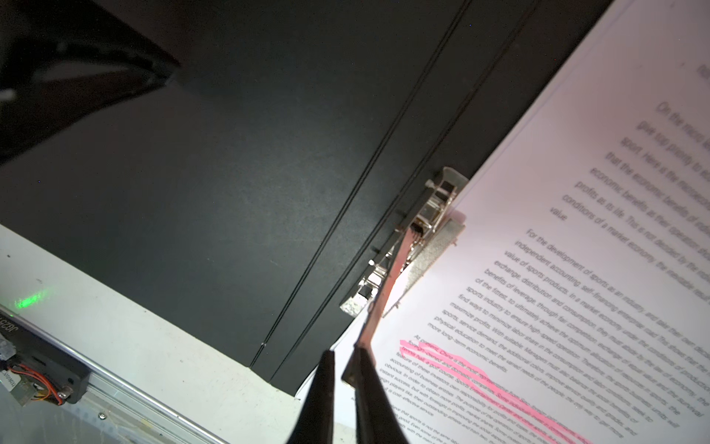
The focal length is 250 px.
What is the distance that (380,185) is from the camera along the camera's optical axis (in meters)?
0.122

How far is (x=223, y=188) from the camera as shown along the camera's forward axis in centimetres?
13.9

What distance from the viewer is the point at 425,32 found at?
95 mm

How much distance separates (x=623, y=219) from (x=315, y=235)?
5.62 inches

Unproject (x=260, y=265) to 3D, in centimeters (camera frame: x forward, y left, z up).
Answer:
(15.6, 5.2, -2.6)

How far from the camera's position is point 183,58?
4.51 inches

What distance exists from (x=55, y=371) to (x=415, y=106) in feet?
1.312

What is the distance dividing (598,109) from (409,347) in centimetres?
14.7

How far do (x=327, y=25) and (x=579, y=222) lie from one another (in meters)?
0.137

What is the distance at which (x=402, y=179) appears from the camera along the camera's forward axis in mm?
119

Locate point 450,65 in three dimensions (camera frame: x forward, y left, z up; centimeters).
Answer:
(9.8, -4.2, 5.7)

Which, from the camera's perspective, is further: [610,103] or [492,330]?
[492,330]

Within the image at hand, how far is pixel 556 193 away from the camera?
0.110 metres

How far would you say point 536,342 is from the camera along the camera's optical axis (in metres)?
0.144

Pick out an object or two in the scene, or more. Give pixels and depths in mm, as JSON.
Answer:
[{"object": "metal spine clip", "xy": [418, 230], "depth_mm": 127}]

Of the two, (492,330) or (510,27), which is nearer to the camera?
(510,27)

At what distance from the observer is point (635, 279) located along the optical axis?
0.119 meters

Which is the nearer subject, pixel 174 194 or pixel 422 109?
pixel 422 109
